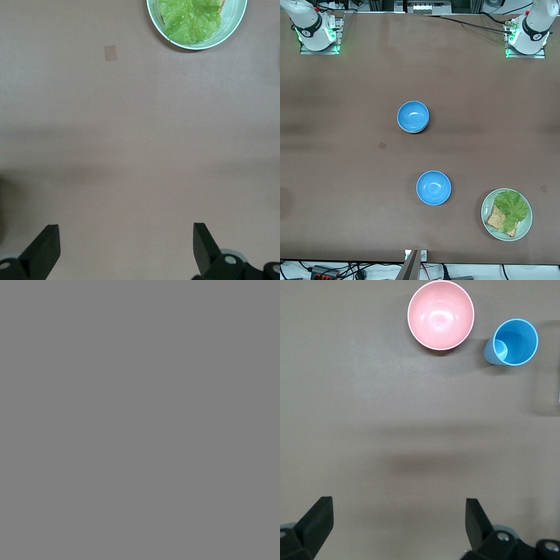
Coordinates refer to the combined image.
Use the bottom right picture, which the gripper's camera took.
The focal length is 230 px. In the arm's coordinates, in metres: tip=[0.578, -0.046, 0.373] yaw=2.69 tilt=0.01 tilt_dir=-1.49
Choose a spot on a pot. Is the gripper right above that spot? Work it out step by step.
Pot: pixel (440, 316)
Where the gripper would land: (411, 429)
Gap right in the picture ~ 0.067 m
Gap up in the picture ~ 0.249 m
Picture right, in the arm's axes = (cos(yaw), sin(yaw)) = (cos(2.69), sin(2.69)) = (-0.900, 0.436)
Picture up, in the arm's axes = (-sin(yaw), cos(yaw)) = (-0.436, -0.900)
Move = gap right * picture right + gap up * picture up = 0.067 * (-0.900, 0.436) + 0.249 * (-0.436, -0.900) = (-0.169, -0.195) m
Goal = tip + move = (0.578, -0.046) + (-0.169, -0.195) = (0.409, -0.241) m
Distance to move = sqrt((-0.169)**2 + (-0.195)**2) = 0.258 m
Lined up (within 0.02 m)? 0.258 >= 0.02, so no
